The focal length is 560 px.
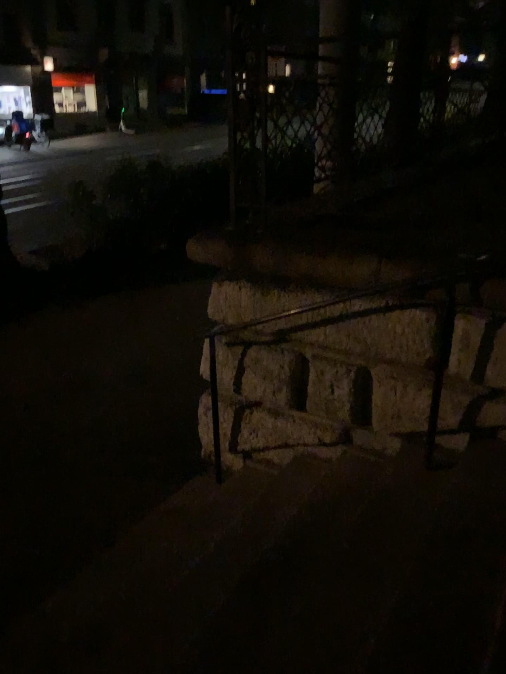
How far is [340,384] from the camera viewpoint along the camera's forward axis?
3.18 m

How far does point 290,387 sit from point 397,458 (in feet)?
2.45

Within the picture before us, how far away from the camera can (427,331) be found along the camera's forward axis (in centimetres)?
282

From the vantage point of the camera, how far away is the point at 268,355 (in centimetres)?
337

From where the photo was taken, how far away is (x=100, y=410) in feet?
14.6

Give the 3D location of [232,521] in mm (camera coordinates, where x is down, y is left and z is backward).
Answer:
(1021, 106, -2977)

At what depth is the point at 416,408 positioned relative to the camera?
2988 millimetres

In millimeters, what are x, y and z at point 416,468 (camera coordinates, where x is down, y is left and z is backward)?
(715, -845, -2875)

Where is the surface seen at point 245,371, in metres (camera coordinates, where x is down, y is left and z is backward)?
(0.26, 0.04, -3.49)

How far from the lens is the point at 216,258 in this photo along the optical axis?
3.28 metres

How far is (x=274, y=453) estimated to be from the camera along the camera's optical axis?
140 inches

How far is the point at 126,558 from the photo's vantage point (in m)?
2.98

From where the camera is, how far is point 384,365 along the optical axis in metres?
3.00

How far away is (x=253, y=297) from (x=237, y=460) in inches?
45.8
